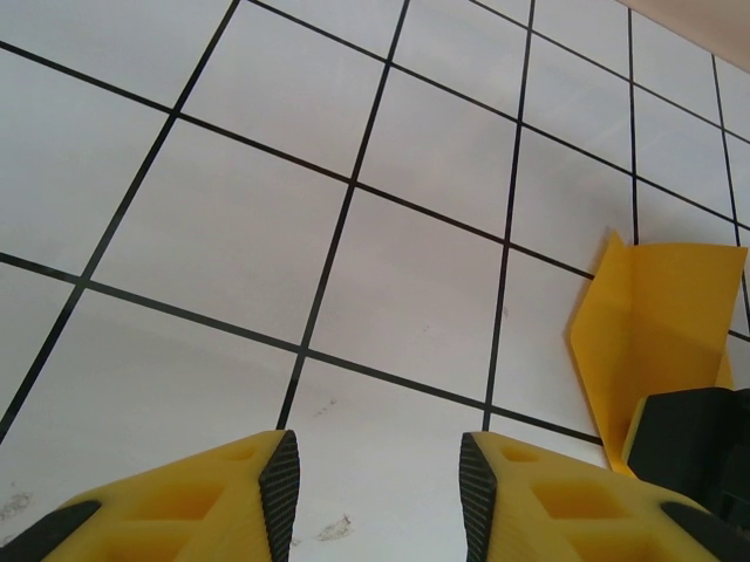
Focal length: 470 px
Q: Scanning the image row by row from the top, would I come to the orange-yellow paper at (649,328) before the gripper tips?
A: Yes.
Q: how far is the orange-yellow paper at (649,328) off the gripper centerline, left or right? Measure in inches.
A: Right 6.6 in.
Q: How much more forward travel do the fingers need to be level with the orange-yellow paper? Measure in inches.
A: Roughly 6.8 in.
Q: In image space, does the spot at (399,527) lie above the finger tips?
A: No.
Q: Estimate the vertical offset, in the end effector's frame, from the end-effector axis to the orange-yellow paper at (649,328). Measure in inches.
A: Down 3.0 in.
